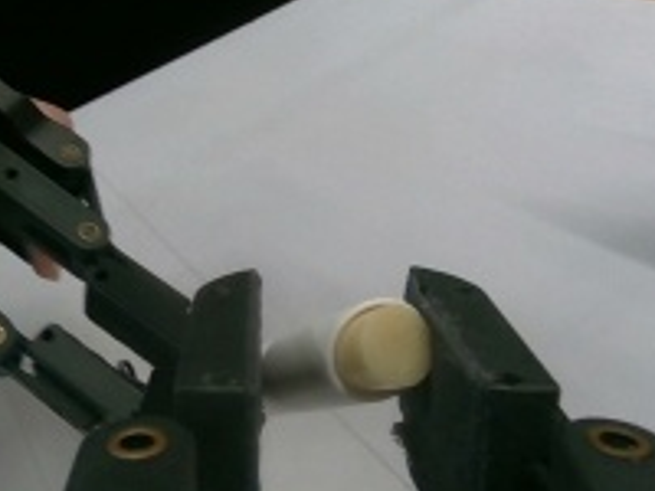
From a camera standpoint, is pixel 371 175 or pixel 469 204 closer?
pixel 469 204

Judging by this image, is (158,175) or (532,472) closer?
(532,472)

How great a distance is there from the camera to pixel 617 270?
0.833 feet

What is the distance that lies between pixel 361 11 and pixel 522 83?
0.178 meters

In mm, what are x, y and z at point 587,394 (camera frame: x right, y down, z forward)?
(76, 44, 214)

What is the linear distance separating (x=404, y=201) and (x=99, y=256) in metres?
0.176

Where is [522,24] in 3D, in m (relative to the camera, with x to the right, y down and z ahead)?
(0.113, -0.129, 0.435)

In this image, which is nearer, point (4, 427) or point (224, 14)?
point (4, 427)

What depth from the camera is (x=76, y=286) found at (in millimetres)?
329

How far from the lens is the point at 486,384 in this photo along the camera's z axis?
7.5cm

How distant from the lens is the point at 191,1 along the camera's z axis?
40.56 inches

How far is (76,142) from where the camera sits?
17.7cm

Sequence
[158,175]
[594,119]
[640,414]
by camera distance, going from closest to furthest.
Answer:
[640,414] < [594,119] < [158,175]

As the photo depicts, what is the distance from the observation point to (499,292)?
258 mm

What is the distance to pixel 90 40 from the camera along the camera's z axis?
0.949 meters

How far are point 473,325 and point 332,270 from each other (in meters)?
0.205

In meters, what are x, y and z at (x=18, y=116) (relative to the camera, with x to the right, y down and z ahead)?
(-0.077, -0.032, 0.173)

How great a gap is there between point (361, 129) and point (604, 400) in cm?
21.0

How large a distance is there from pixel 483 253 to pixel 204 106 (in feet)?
0.789

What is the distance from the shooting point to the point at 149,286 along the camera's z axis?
0.546 feet

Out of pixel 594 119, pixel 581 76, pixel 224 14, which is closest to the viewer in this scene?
pixel 594 119

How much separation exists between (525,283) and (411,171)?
9.7 cm

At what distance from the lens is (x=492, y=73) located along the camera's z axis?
0.395 metres
